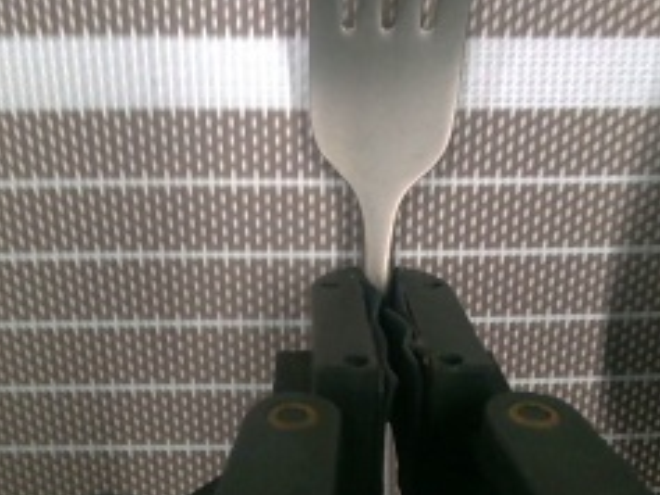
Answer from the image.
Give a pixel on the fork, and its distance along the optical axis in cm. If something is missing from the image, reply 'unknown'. [382, 73], 10 centimeters
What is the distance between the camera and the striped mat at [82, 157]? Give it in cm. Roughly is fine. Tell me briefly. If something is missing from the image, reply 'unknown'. In this image, the depth of the striped mat at [82, 157] is roughly 10 centimeters.
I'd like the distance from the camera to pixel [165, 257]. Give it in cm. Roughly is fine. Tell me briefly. Pixel [165, 257] lies at roughly 11 centimeters from the camera.
